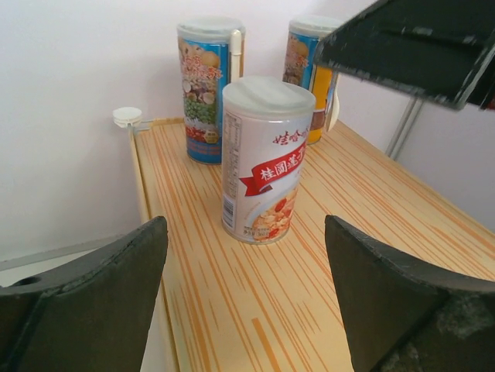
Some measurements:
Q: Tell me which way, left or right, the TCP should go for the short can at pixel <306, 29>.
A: Right.
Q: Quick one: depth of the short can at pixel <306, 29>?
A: 32.0 centimeters.
